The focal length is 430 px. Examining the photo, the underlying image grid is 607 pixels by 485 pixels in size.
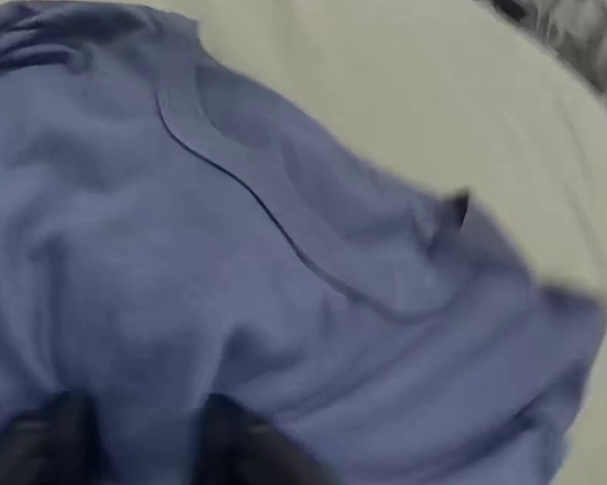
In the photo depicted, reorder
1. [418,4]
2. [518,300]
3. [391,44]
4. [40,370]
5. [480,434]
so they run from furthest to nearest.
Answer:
[418,4], [391,44], [518,300], [480,434], [40,370]

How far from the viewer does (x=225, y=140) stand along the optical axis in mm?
178

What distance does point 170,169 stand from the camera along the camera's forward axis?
157 mm

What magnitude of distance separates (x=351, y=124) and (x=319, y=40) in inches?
3.70

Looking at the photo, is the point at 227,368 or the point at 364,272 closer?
the point at 227,368

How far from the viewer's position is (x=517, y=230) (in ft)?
0.815

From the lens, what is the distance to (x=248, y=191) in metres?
0.171

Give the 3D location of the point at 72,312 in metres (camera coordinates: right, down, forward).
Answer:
(-0.066, 0.022, 0.113)

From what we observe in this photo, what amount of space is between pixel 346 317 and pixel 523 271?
0.379 feet

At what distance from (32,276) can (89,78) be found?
0.102m

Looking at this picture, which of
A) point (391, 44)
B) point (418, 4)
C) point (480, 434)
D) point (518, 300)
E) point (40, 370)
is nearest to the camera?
point (40, 370)

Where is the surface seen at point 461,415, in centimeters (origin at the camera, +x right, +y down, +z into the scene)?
(6.8, 6.8, 16.7)

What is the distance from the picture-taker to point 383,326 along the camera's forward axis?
0.172 m

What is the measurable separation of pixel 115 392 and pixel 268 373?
51 millimetres

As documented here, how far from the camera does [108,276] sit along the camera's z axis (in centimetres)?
11.9

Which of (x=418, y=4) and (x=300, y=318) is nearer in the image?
(x=300, y=318)

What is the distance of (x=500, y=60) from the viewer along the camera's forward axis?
0.481m

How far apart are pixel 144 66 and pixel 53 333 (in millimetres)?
128

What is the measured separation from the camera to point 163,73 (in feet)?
0.591

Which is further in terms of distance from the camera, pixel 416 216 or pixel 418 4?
pixel 418 4

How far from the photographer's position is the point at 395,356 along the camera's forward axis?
0.167 m

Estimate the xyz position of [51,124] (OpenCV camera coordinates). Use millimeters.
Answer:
(-94, -46, 141)

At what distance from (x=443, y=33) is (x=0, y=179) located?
0.460m
